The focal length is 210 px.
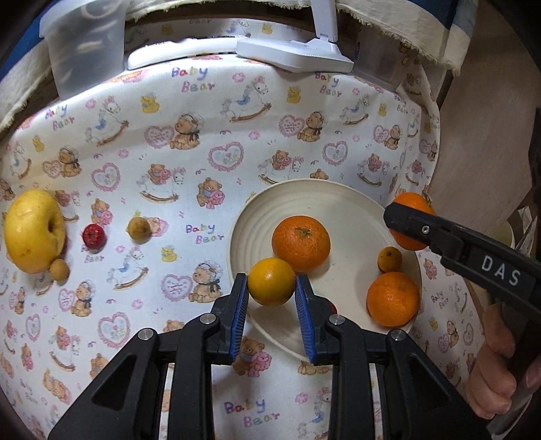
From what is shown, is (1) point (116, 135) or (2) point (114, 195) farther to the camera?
(2) point (114, 195)

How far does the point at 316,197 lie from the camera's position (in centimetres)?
23.5

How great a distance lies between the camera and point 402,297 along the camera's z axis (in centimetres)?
13.5

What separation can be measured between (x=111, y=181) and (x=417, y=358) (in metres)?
0.26

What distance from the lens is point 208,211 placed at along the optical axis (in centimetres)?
21.5

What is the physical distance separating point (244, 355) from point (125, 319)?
0.10 metres

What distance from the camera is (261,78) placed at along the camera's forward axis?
0.15 meters

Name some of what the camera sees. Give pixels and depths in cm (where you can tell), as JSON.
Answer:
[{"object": "small yellow-orange citrus", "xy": [271, 286], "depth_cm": 10.8}, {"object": "cream plate", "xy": [338, 193], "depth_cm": 23.7}, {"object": "yellow apple", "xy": [32, 235]}]

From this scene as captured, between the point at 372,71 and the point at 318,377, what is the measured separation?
0.35 metres

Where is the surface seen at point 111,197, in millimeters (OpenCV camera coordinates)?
(-171, -31, 176)

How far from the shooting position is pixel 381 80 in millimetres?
197

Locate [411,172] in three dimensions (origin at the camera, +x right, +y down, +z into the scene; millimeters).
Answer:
(252, -95, 296)

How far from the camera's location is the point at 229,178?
21.7 cm

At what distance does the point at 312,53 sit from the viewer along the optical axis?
138 mm

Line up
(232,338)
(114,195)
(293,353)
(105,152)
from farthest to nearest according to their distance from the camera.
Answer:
(114,195), (105,152), (293,353), (232,338)

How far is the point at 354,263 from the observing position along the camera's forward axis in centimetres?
19.6

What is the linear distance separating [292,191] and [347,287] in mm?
117

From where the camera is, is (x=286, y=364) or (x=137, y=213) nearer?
(x=286, y=364)
